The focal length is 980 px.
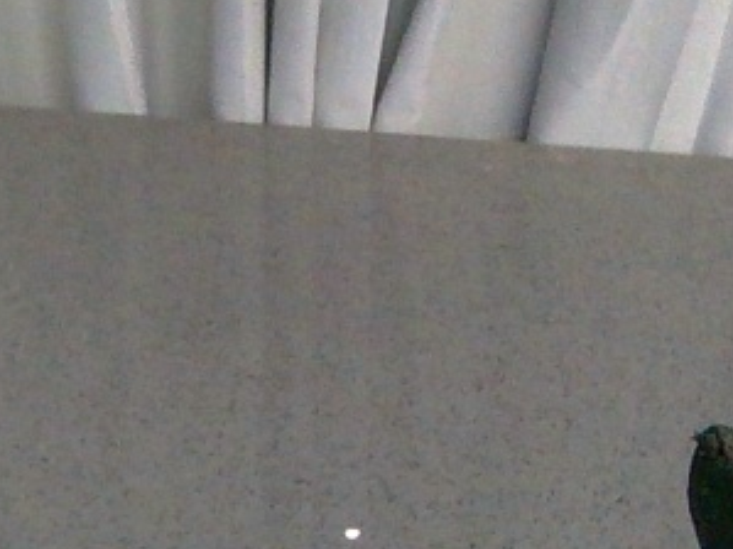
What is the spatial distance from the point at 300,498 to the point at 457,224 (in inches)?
9.19

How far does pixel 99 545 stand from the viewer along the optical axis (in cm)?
37.3

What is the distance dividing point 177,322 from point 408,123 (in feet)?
0.835

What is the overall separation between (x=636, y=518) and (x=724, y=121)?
13.07 inches

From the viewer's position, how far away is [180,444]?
0.420 m

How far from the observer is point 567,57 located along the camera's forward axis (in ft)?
2.071

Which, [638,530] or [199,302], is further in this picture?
[199,302]

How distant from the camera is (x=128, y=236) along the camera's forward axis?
0.555m

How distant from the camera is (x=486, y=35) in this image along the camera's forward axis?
0.645m

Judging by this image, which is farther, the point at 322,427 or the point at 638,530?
the point at 322,427

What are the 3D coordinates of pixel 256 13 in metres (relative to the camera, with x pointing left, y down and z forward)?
(0.073, -0.173, 0.637)

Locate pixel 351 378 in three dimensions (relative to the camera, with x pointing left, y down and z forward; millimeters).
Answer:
(8, 49, 466)

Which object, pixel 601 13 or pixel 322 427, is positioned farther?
pixel 601 13

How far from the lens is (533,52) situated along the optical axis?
0.653m

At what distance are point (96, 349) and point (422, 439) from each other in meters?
0.163

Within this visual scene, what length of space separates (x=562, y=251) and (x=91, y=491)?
0.299m

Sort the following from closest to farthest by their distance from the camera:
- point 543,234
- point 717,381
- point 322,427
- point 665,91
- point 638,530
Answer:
point 638,530, point 322,427, point 717,381, point 543,234, point 665,91

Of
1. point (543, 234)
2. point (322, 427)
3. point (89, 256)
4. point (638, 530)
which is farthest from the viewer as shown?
point (543, 234)

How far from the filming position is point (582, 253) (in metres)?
0.568

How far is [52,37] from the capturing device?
2.226 ft

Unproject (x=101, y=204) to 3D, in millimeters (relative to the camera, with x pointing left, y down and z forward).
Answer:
(162, -43, 582)

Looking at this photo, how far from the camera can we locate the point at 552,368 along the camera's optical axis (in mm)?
482

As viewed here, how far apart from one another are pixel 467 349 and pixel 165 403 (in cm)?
14.9
